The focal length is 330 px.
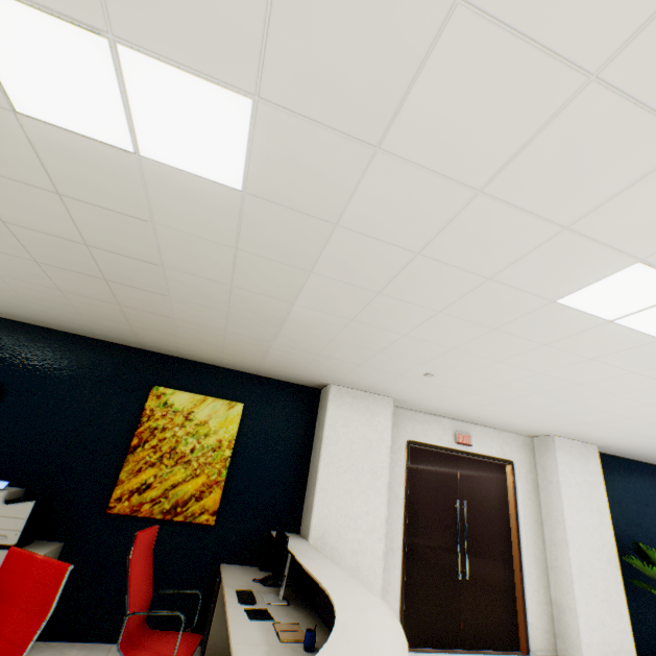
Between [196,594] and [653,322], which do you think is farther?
[196,594]

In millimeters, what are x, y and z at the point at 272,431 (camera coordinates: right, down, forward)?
(-759, 1419, 4585)

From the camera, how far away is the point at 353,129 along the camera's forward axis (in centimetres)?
131

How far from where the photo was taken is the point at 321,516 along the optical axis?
4.03 metres

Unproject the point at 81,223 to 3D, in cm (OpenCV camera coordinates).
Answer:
(-156, -66, 212)

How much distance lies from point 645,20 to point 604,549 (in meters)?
6.88

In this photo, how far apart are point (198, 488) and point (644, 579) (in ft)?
24.5

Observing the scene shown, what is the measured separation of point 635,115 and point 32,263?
3763mm

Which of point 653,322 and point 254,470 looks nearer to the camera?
point 653,322

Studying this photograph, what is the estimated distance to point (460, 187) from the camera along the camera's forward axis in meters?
1.48

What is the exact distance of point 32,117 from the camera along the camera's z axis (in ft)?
4.81

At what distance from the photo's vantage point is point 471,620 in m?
4.61

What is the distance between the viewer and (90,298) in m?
3.17

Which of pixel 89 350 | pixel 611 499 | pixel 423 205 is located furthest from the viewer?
pixel 611 499

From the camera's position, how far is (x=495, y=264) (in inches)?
75.2

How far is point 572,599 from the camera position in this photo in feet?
15.5

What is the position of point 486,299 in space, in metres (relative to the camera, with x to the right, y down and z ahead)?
(1.07, -0.19, 2.25)

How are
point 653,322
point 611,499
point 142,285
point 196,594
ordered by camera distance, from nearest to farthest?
point 653,322, point 142,285, point 196,594, point 611,499

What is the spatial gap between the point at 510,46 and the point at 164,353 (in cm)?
456

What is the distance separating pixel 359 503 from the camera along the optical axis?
422 cm

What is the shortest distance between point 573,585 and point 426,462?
2.56 meters

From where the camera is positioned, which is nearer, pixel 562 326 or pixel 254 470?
pixel 562 326

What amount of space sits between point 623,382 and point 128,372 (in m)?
5.49
